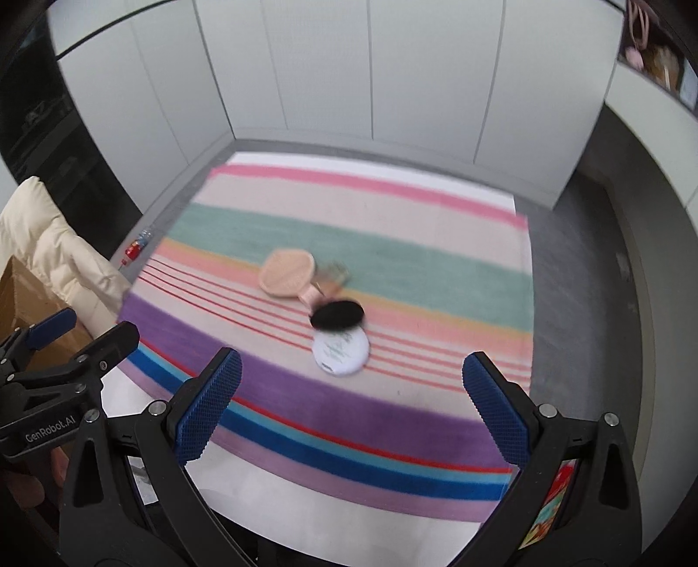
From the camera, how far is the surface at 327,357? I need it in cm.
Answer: 25.1
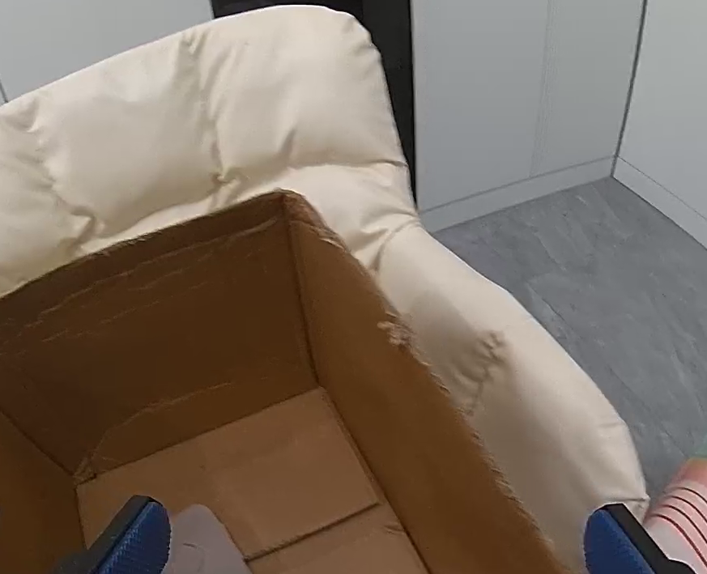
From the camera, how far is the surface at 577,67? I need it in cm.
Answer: 112.6
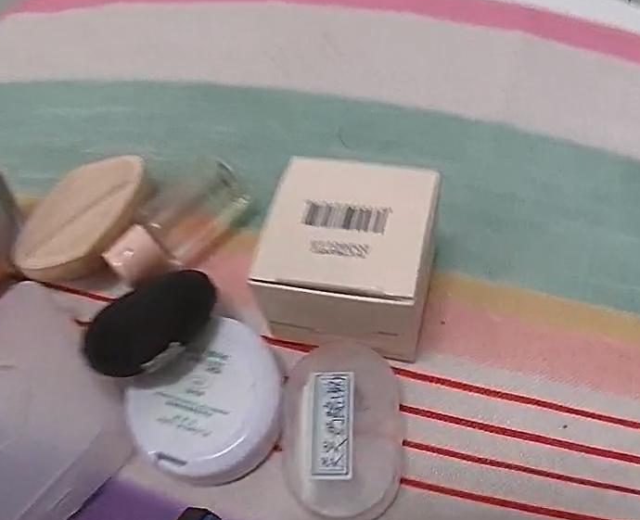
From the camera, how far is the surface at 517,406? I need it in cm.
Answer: 18.1
